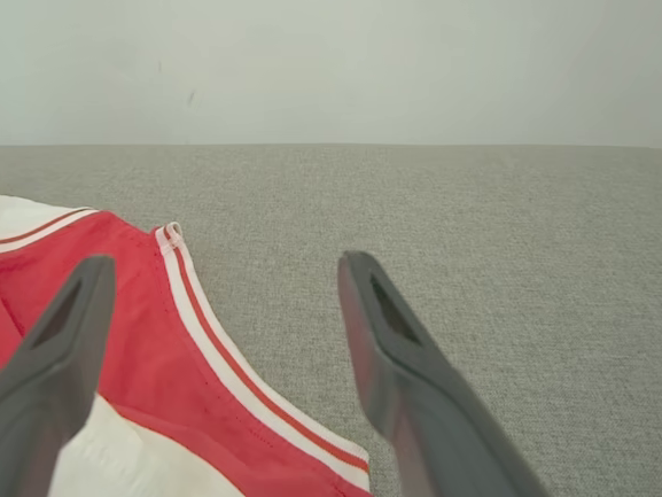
Q1. depth from camera for the surface at x=297, y=429
A. 0.217 m B. 0.429 m
A1. A

Q2. Quick one: depth of the surface at x=134, y=192?
A. 0.381 m B. 0.179 m
A2. A

Q3. Of the two, the surface at x=238, y=342 and the surface at x=289, y=31, which one is farther back?
A. the surface at x=238, y=342 B. the surface at x=289, y=31
A3. B

